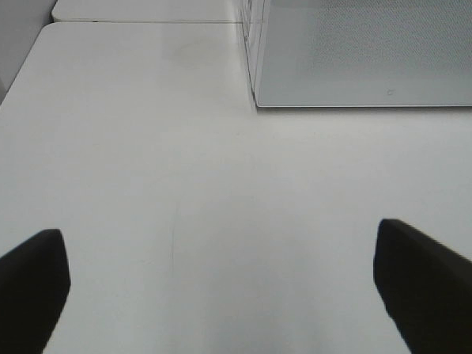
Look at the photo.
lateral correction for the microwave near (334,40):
right
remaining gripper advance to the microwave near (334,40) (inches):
14.2
